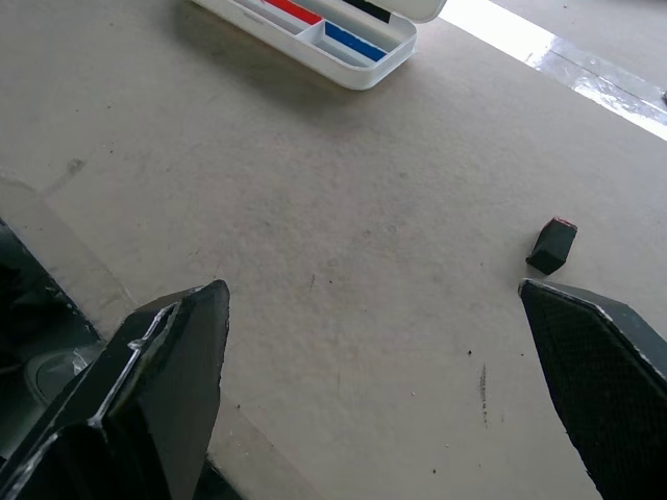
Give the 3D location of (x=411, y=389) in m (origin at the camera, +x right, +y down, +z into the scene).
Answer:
(0.038, 0.063, 0.186)

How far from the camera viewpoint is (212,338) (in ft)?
0.285

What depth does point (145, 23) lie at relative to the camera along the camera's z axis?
305 mm

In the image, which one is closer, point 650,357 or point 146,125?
point 650,357

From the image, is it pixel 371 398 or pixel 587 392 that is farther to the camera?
pixel 371 398

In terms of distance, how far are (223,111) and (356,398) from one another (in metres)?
0.194

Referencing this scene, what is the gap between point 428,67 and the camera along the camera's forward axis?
0.302 meters

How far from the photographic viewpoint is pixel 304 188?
0.240m

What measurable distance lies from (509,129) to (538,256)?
105 mm

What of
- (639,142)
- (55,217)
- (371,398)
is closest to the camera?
(371,398)

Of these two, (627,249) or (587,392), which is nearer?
(587,392)

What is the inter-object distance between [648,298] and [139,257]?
271 millimetres

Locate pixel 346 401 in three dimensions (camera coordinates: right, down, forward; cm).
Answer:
(0.9, 6.7, 18.1)

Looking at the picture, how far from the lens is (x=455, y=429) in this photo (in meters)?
0.176

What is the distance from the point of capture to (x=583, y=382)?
0.077 m

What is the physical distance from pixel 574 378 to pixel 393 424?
11.2cm

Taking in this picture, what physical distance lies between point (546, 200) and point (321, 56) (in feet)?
0.558

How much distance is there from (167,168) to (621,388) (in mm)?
236

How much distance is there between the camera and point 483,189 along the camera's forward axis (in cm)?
25.0

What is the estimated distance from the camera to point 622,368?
0.217ft

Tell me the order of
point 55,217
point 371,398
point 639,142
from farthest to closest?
point 639,142 > point 55,217 > point 371,398

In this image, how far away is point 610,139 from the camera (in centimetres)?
28.3

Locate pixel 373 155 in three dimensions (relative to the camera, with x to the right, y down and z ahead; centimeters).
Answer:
(2.9, -5.8, 25.5)
